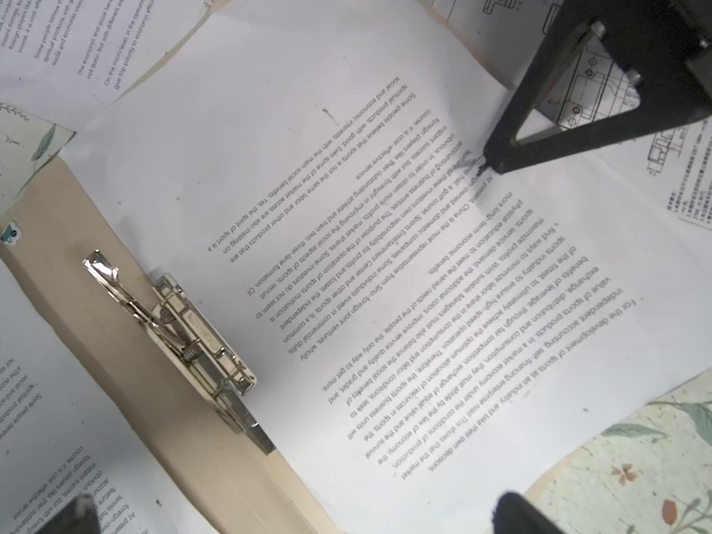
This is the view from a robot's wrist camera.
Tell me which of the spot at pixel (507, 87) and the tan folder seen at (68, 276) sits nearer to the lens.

tan folder seen at (68, 276)

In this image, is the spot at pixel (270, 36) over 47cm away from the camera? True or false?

False.

